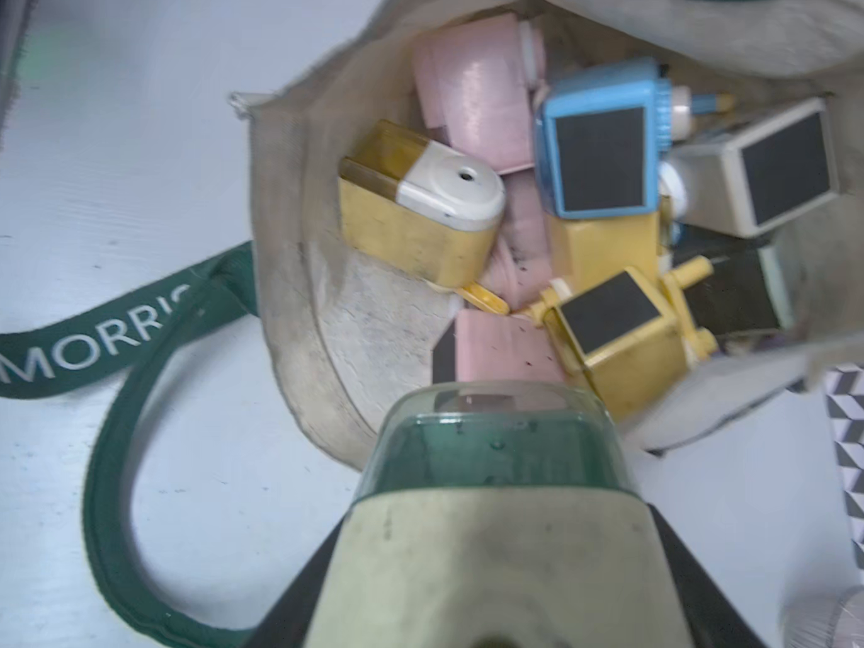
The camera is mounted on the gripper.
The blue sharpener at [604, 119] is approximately 59 mm in width.
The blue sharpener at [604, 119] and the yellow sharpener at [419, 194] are 89 mm apart.
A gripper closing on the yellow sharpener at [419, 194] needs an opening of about 84 mm.
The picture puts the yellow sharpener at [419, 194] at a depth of 206 mm.
